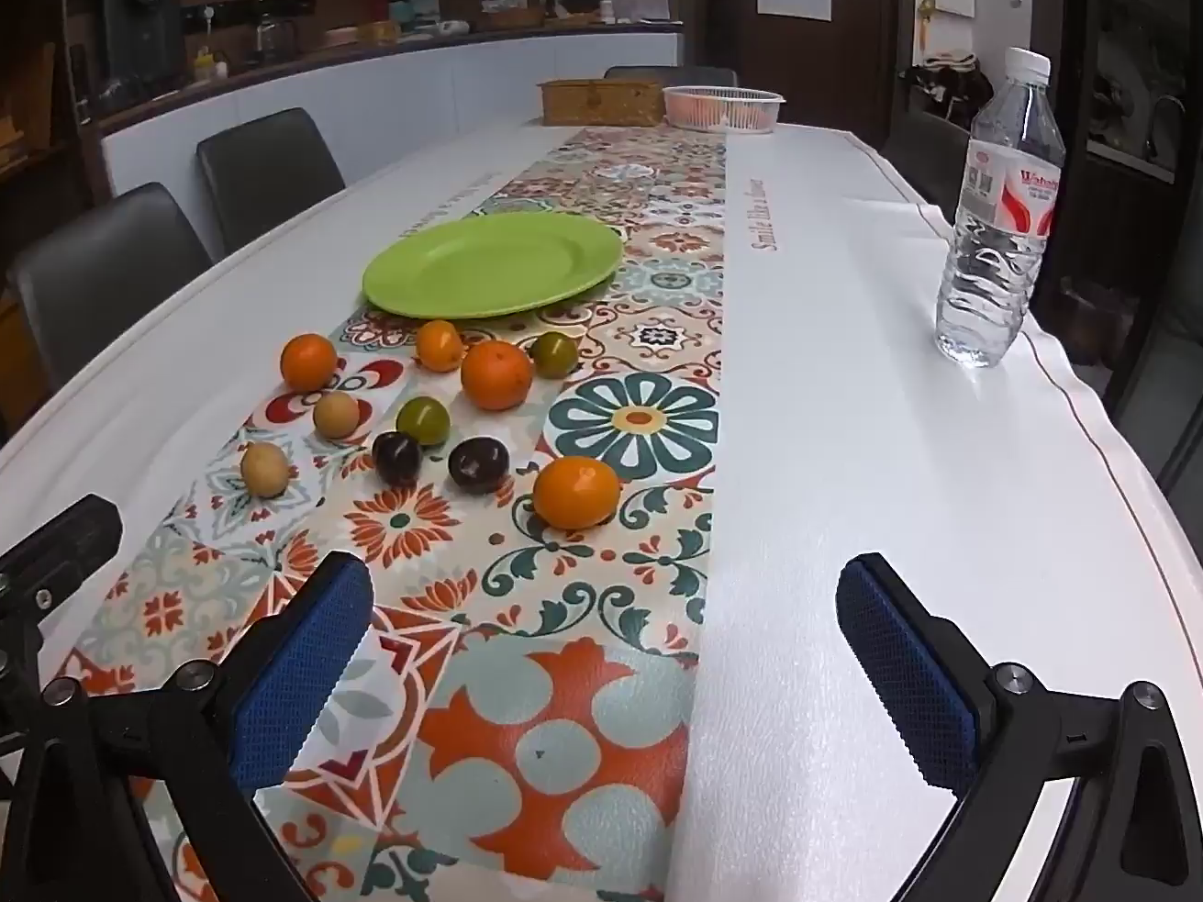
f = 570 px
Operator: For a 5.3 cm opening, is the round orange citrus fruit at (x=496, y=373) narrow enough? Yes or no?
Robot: yes
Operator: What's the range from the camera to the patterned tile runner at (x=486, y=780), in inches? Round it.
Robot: 6 in
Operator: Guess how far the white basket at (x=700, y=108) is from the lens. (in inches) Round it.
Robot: 40 in
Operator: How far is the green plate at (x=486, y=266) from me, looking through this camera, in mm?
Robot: 467 mm
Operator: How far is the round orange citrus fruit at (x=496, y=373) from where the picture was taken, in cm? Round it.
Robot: 30 cm
